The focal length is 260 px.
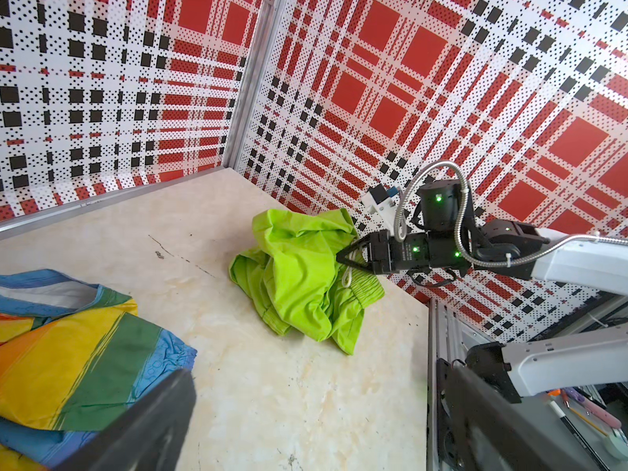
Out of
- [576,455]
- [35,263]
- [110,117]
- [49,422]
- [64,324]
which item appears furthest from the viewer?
[576,455]

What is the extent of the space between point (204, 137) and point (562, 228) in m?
0.900

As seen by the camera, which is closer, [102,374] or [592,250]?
[102,374]

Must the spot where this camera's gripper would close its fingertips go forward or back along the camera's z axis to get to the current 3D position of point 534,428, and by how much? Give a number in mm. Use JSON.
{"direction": "back", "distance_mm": 30}

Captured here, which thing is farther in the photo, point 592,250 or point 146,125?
point 146,125

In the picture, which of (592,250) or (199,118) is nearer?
(592,250)

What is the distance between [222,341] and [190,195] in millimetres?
362

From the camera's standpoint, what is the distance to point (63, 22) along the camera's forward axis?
1.178 ft

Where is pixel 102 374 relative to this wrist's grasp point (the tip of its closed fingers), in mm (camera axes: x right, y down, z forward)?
(-232, 92, 199)

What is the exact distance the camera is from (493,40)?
51.3cm

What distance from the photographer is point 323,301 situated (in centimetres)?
45.0

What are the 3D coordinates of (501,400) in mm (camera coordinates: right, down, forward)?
(53, 44, 74)

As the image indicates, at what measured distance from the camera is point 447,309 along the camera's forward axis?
2.482 ft

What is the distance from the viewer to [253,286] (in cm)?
48.5

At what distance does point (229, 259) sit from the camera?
0.545 m

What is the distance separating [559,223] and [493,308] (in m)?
0.261

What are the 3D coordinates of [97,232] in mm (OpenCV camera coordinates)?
(-372, -5, 459)

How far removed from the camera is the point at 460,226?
378 millimetres

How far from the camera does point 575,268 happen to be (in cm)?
33.1

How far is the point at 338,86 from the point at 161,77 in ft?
1.281

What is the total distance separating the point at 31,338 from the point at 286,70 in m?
0.687

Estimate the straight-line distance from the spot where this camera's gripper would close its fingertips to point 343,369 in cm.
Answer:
42.2

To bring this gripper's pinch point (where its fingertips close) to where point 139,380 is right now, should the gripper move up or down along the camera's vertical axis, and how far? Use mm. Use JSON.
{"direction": "down", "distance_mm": 110}

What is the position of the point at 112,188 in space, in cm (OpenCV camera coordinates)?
(-42.4, -9.4, 56.2)

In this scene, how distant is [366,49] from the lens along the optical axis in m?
0.603

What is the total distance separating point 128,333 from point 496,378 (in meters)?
0.554

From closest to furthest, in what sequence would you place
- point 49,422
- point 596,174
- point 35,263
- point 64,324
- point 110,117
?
point 49,422 → point 64,324 → point 35,263 → point 110,117 → point 596,174
